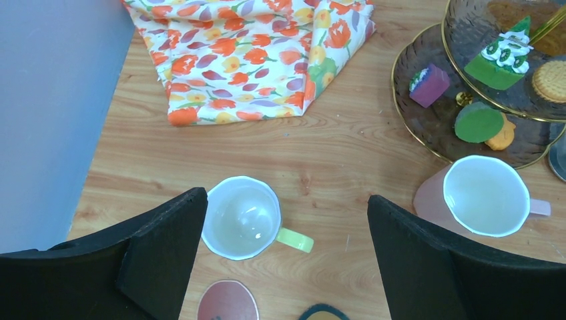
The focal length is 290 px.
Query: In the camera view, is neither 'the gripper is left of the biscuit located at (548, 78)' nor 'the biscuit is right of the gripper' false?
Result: Yes
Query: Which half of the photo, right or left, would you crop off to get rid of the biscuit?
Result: Right
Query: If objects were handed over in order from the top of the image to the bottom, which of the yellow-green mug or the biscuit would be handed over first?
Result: The biscuit
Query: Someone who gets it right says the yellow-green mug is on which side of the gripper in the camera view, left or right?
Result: Left
